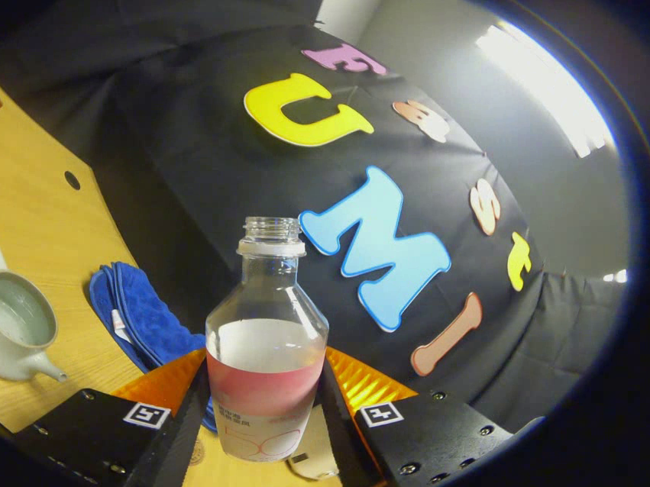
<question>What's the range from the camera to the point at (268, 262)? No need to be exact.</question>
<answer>102mm</answer>
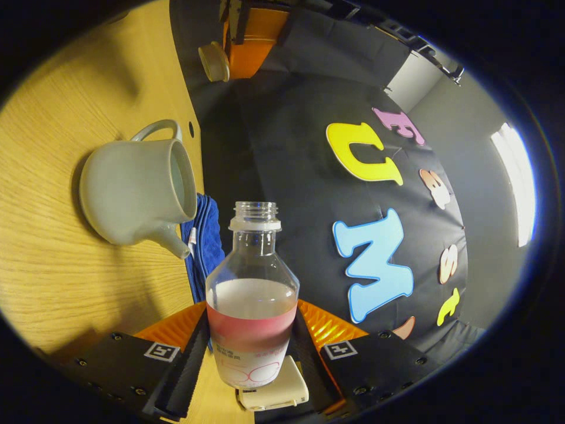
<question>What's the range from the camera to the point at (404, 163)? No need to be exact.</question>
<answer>726mm</answer>
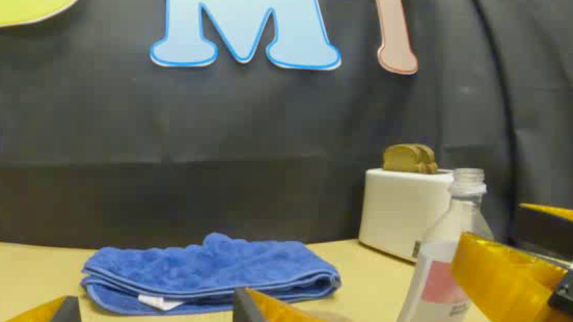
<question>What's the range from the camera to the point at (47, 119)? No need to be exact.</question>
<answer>477mm</answer>
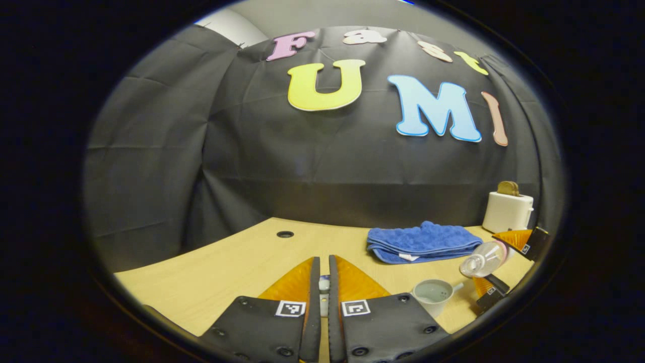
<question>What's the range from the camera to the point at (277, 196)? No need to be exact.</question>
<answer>676mm</answer>
